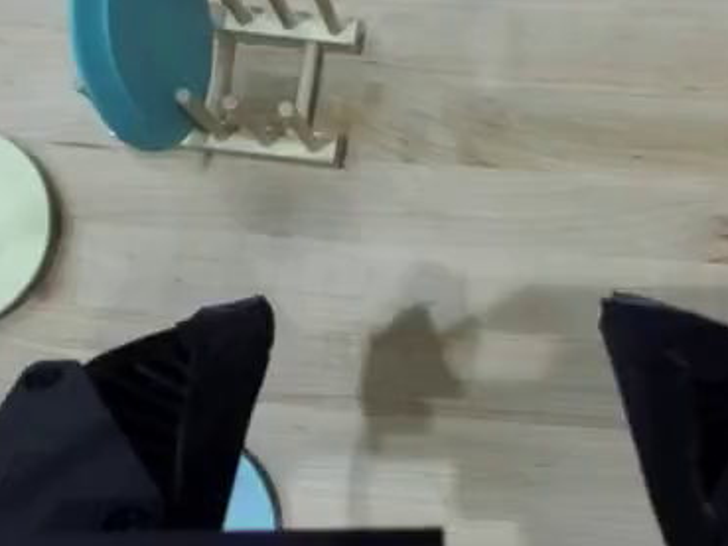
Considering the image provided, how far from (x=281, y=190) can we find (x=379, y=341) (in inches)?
3.98

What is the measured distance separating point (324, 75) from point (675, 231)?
0.697ft

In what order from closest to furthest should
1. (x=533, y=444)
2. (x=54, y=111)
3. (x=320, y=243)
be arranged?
(x=533, y=444) < (x=320, y=243) < (x=54, y=111)

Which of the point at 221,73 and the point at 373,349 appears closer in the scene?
the point at 373,349

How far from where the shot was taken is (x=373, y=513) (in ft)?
1.250

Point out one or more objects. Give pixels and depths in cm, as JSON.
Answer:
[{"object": "teal plate", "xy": [141, 28], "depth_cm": 33.2}]

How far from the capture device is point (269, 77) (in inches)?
16.37

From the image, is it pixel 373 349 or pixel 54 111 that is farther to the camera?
pixel 54 111

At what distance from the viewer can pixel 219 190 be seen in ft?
1.353

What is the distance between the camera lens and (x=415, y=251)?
0.393 m

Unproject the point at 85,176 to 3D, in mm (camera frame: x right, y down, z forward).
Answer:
(-156, -55, 424)

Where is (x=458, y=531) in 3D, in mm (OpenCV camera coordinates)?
(49, 134, 373)

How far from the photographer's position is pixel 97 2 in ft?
1.014

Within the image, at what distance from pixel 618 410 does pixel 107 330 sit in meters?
0.280

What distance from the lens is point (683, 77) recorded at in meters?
0.382

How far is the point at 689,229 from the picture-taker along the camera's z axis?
373 millimetres

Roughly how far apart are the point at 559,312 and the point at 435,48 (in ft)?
0.537

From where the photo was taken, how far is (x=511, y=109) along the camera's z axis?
0.394m
